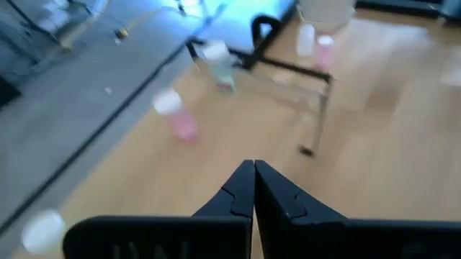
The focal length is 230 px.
<question>What's farther from the viewpoint: the white-capped bottle at (215, 50) or the white cap at (44, 230)? Answer in a sentence.</question>
<answer>The farther one is the white-capped bottle.</answer>
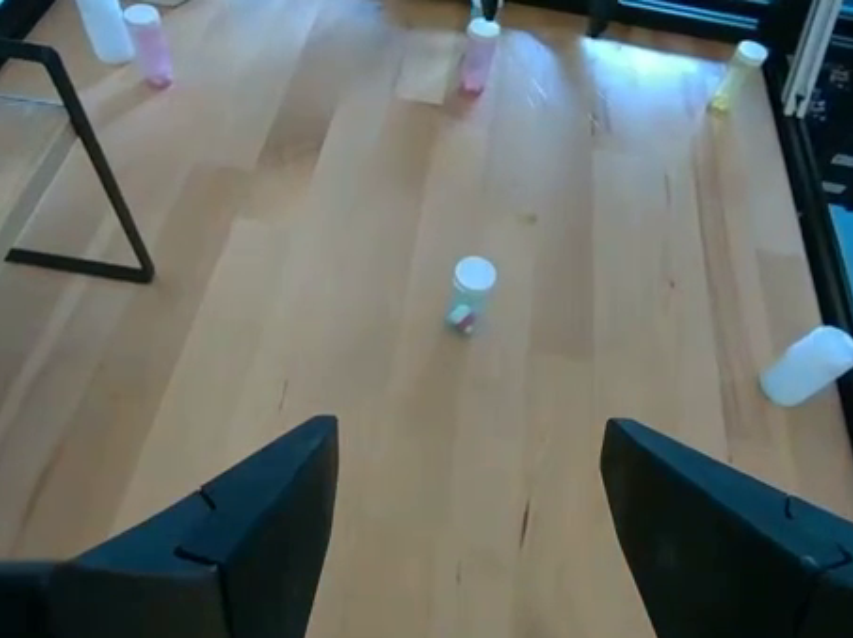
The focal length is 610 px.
<question>What's farther from the viewpoint: the round cap at (475, 273) or the pale yellow bottle at (746, 59)? Answer in a sentence.</question>
<answer>The farther one is the pale yellow bottle.</answer>
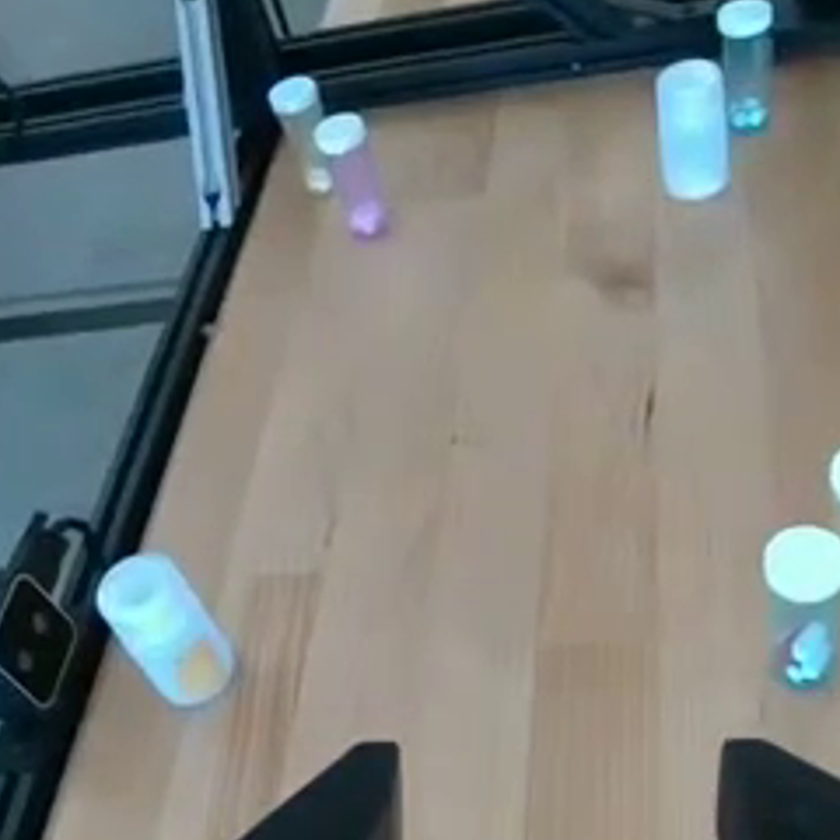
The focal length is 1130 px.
<question>What's farther from the viewpoint: the small bottle at (166, 628) or the white cap at (810, 558)? Answer in a sentence.</question>
<answer>The farther one is the small bottle.</answer>
